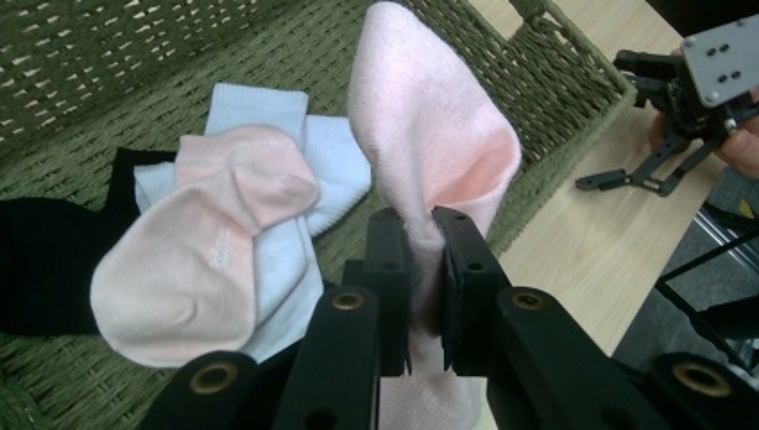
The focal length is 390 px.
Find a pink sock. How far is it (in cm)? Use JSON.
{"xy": [172, 280], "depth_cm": 20.0}
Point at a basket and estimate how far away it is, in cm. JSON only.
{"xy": [115, 67], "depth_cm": 25.8}
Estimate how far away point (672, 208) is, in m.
0.381
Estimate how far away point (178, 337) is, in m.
0.194
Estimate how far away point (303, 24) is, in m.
0.329
